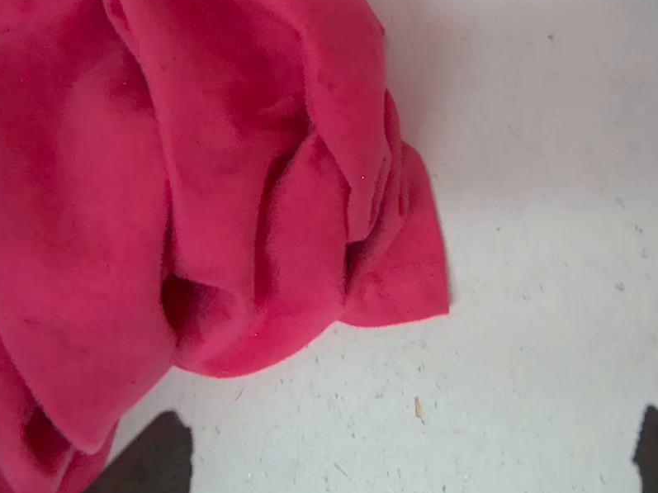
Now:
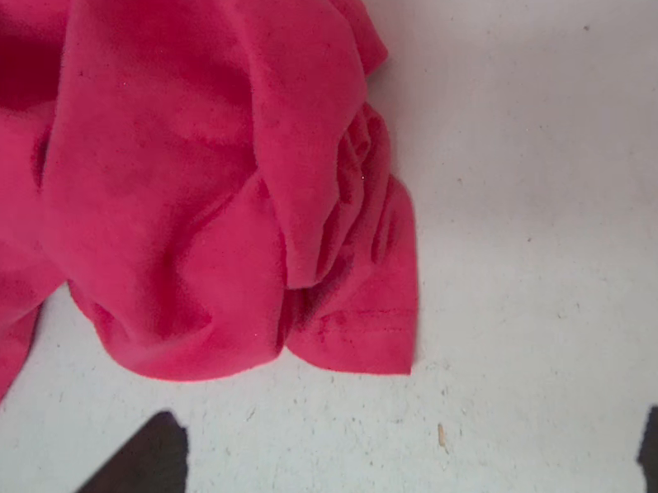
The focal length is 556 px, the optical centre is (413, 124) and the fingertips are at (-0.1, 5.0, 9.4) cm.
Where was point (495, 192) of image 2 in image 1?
[469, 186]
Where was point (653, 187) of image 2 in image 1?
[608, 181]
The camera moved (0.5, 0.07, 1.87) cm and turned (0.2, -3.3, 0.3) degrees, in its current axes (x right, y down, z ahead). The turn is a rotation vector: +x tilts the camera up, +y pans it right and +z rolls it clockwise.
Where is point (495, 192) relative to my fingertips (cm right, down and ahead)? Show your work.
Same point in image 1: (469, 186)
Lens distortion: small
Corrected for the turn = (469, 186) rotated by (-0.2, 3.3, -0.3) degrees = (502, 188)
Parallax in x = 502 - 495 = 7 px, too small to triangulate
Estimated depth ~ 21.9 cm
Right of the camera ~ 3.3 cm
Down from the camera ~ 2.5 cm
Offset = (right, down, depth) - fingertips = (3.3, 2.5, 21.9) - (-0.1, 5.0, 9.4) = (3.4, -2.5, 12.5) cm
Between the fingers? no
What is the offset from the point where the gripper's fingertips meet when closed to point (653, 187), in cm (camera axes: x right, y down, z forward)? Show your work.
Same point in image 1: (608, 181)
Lens distortion: small
Corrected for the turn = (608, 181) rotated by (-0.2, 3.3, -0.3) degrees = (645, 183)
Parallax in x = 645 - 653 = -8 px, too small to triangulate
Estimated depth ~ 20.4 cm
Right of the camera = (x - centre x) * depth / focal length = (653 - 413) * 20.4 / 556 = 8.8 cm
Down from the camera = (y - centre y) * depth / focal length = (187 - 124) * 20.4 / 556 = 2.3 cm
Offset = (right, down, depth) - fingertips = (8.8, 2.3, 20.4) - (-0.1, 5.0, 9.4) = (8.9, -2.7, 11.0) cm
Between the fingers? no
